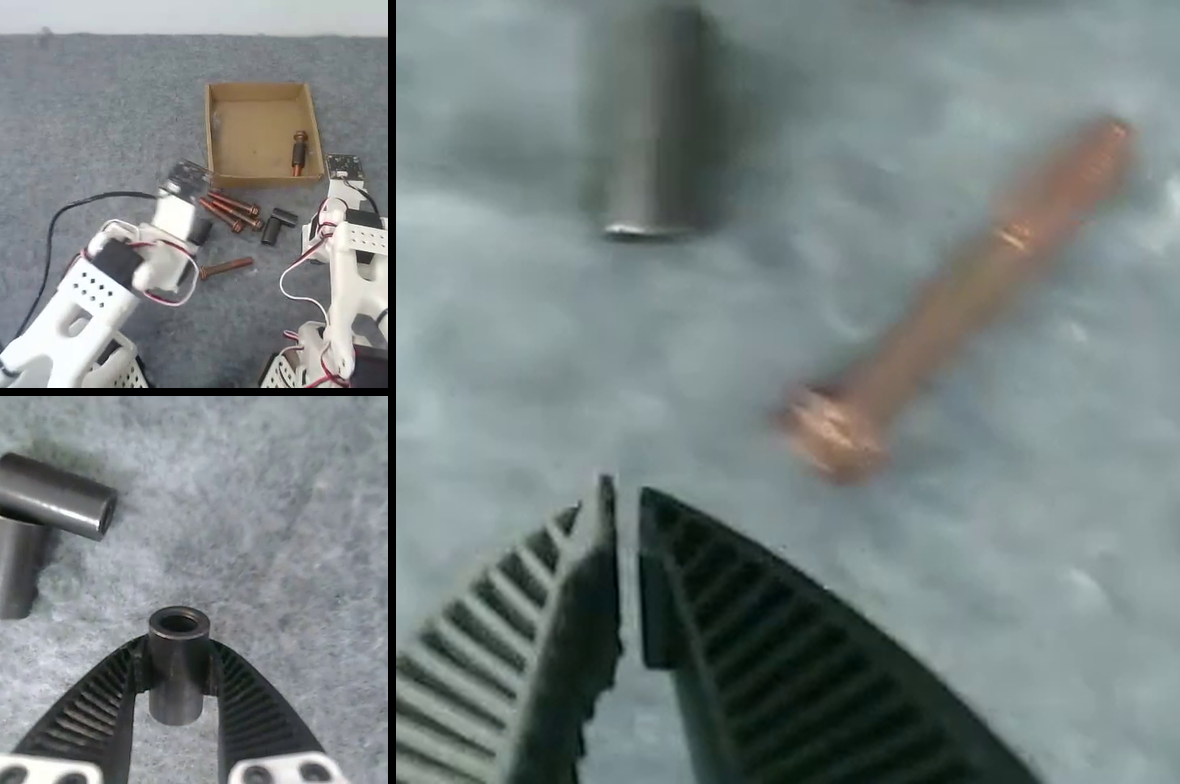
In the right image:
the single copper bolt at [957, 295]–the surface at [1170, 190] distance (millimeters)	38
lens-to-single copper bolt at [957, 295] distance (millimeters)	185
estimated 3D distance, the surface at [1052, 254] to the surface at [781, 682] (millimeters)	105
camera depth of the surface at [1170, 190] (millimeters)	188
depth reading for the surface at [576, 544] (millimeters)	119
